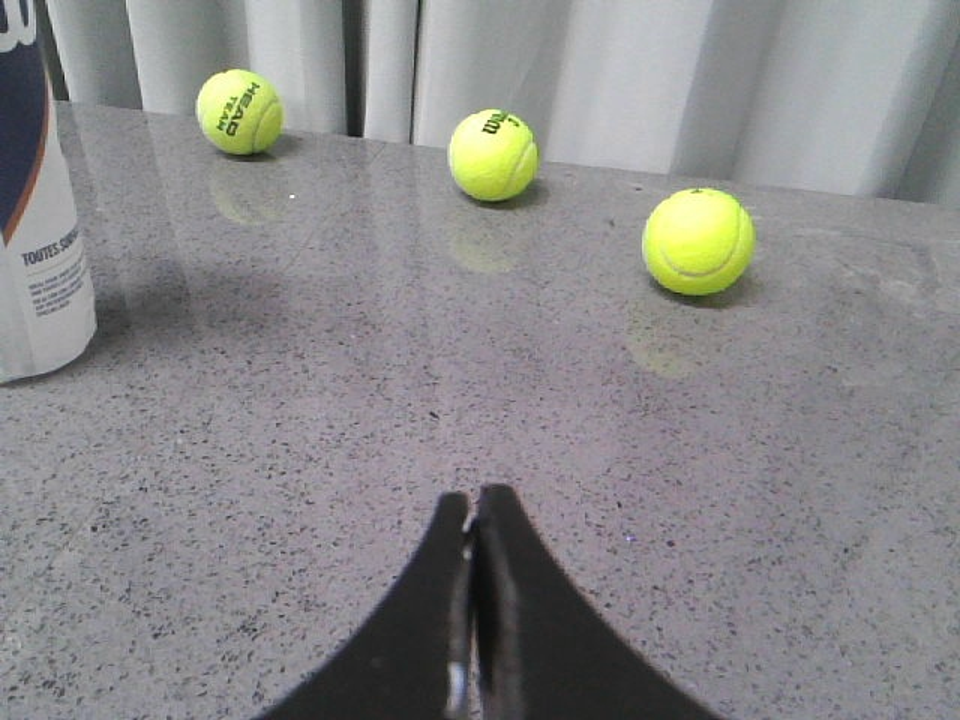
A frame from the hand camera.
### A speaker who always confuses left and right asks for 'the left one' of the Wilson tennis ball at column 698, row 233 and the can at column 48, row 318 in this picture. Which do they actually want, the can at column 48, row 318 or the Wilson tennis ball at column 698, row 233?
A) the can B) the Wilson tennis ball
B

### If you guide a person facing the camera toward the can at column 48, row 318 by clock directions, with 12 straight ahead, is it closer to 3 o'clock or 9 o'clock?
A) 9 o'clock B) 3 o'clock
B

